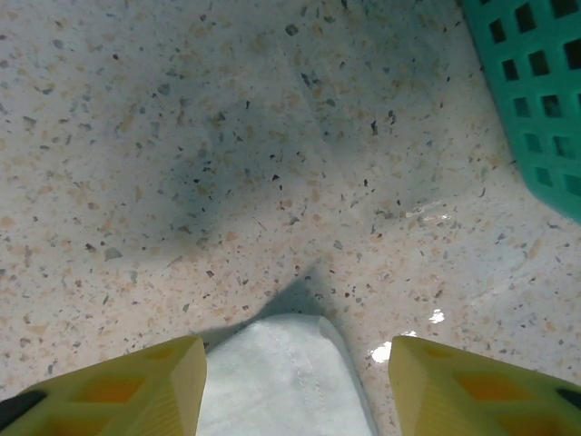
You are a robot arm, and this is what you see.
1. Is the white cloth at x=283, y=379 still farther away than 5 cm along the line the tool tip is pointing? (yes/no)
No.
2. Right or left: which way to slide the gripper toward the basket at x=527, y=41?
My answer: right.
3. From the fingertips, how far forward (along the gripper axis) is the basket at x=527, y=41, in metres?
0.025 m along the approach axis.
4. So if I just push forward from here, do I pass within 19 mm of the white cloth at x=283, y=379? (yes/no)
No.
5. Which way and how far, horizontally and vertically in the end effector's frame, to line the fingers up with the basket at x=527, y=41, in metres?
Shift 0.054 m right and 0.074 m up.
